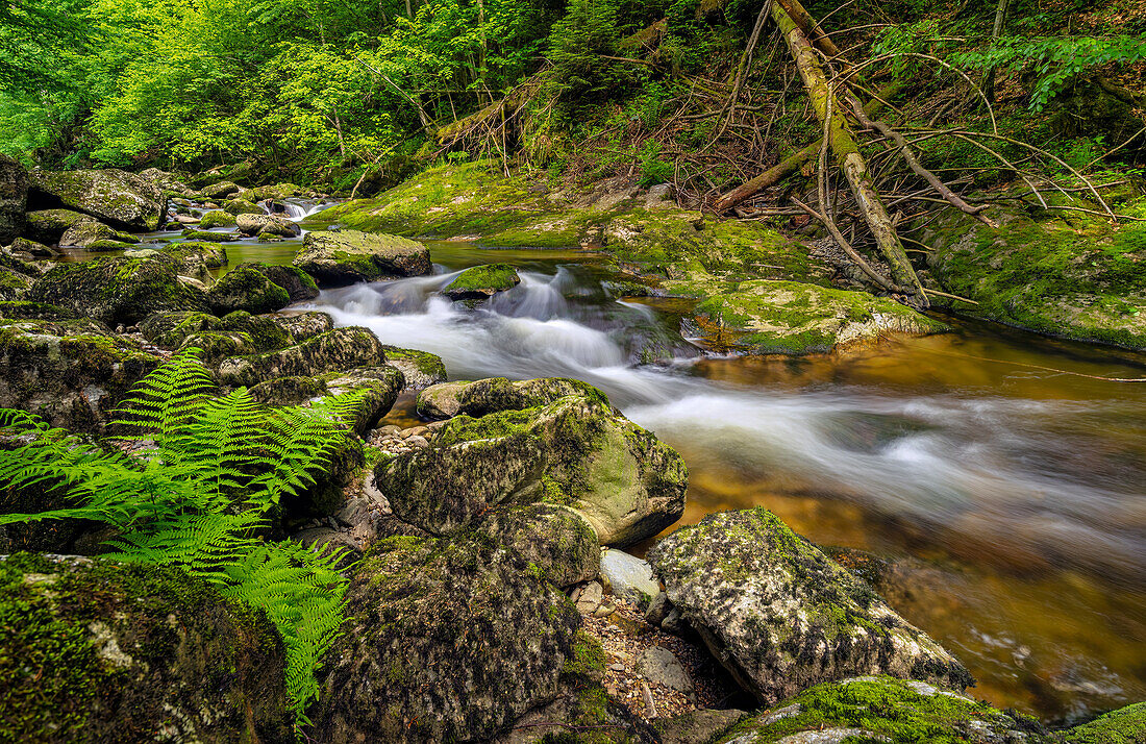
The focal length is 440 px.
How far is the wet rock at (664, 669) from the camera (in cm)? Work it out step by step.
Edges: (635, 664), (692, 683)
Physical size ≈ 29.8 cm
Size in pixels = √((692 - 635)² + (683 - 664)²) = 60 px
Distance from the camera = focal length × physical size / size in pixels = 440 × 29.8 / 60 = 218.5 cm
